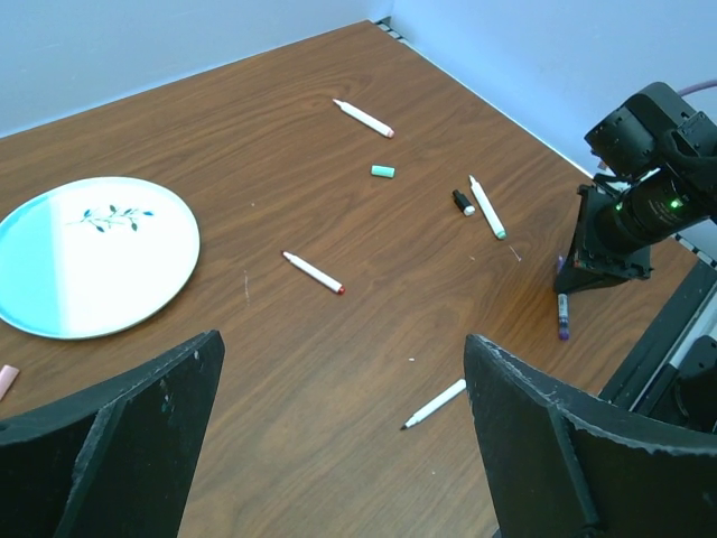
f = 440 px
Query: Which object, pixel [73, 77] or pixel [245, 465], has more distance to the camera?
Result: Pixel [73, 77].
Query: Which object, pixel [63, 443] or pixel [319, 522], has more distance to the camera?
Result: Pixel [319, 522].
Query: Which object, pixel [510, 243] or pixel [291, 94], has more distance to the camera?
Result: Pixel [291, 94].
Query: What distance is there between pixel [406, 457] and pixel [73, 77]? Roughly is fine.
Result: 61 cm.
Query: Any idea how far pixel [245, 465] is from pixel [291, 94]? Roughly is fine.
Result: 53 cm.
Query: Pixel [63, 443] from pixel [510, 243], distance? Roughly is fine.
Result: 56 cm.
Query: How far off is pixel [406, 457] from whoever took this picture? Roughly is fine.
Result: 40 cm.
